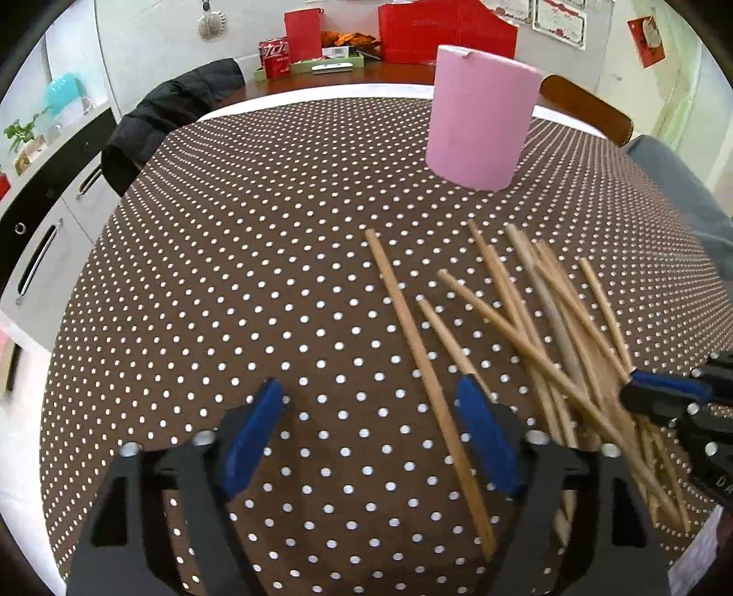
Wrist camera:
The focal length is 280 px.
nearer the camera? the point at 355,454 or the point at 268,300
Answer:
point at 355,454
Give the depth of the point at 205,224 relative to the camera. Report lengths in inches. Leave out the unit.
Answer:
7.2
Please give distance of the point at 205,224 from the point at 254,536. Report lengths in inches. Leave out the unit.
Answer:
8.1
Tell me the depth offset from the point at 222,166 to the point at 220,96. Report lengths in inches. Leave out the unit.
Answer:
8.7
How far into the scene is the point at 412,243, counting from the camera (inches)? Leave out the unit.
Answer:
6.7
